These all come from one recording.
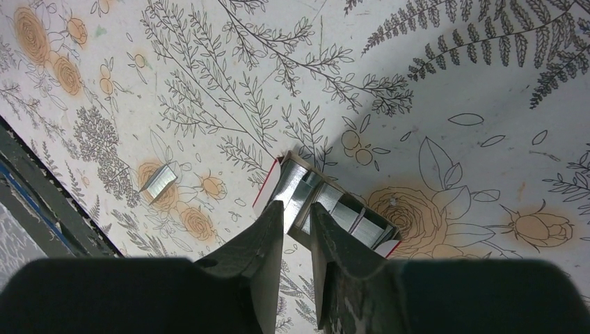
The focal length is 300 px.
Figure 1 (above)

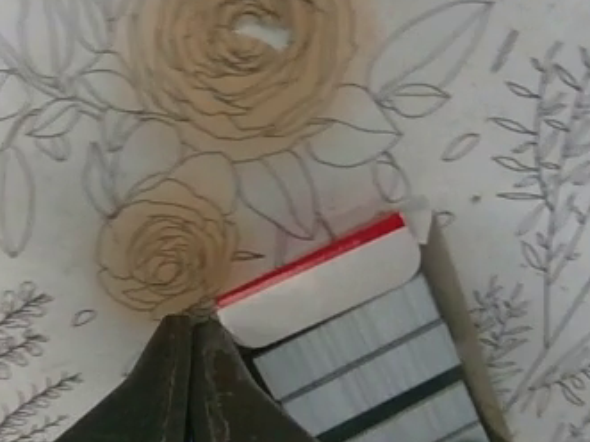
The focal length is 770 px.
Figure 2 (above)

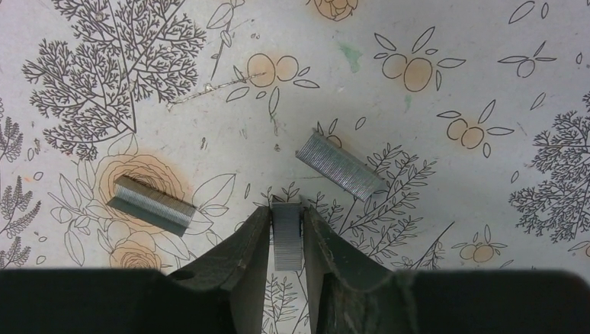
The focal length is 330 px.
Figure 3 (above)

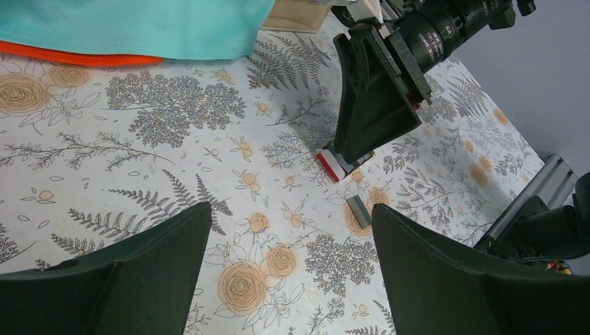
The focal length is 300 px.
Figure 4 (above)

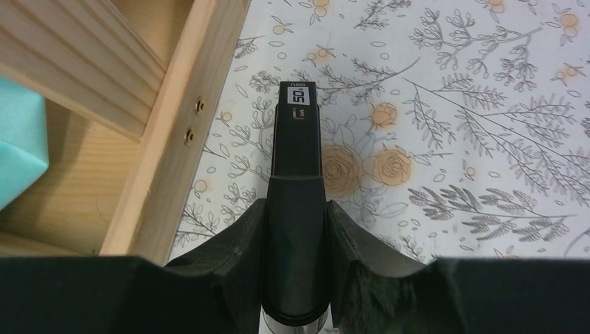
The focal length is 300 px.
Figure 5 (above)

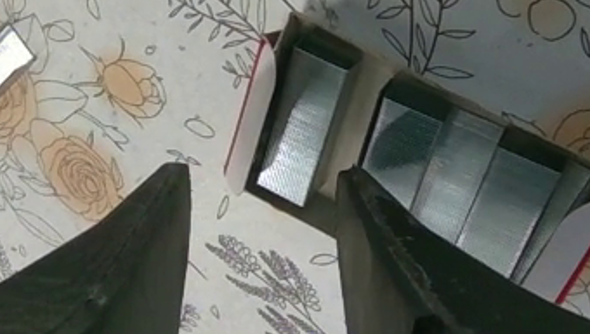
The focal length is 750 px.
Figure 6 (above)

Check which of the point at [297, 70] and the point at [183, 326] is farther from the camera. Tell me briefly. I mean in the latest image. It's the point at [183, 326].
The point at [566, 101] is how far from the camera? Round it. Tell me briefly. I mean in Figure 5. Approximately 22 centimetres.
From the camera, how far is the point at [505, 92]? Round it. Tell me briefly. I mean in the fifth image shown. 22 centimetres.
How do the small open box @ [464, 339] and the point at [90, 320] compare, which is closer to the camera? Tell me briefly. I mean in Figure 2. Going with the point at [90, 320].
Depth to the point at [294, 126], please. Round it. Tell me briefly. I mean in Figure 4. About 35 centimetres from the camera.
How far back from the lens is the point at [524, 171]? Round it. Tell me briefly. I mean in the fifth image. It's 21 centimetres away.
